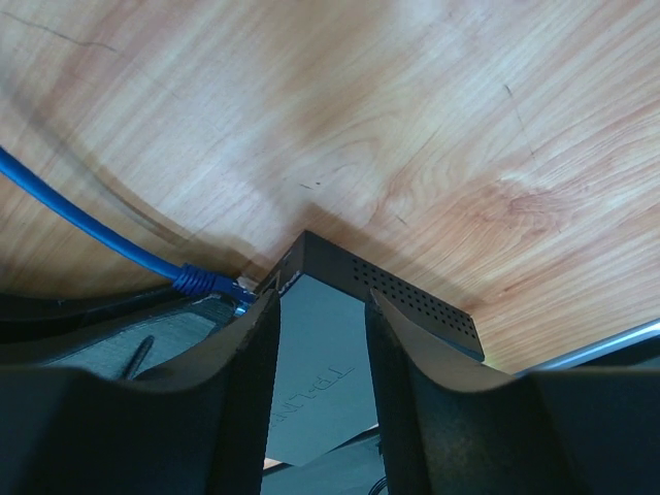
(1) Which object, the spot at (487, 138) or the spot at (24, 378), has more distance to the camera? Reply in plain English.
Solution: the spot at (487, 138)
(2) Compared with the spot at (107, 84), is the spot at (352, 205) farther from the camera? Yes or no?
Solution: yes
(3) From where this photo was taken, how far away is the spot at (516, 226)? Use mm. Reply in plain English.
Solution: I'd estimate 162 millimetres.
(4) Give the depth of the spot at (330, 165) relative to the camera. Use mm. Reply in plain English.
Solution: Estimated at 144 millimetres.
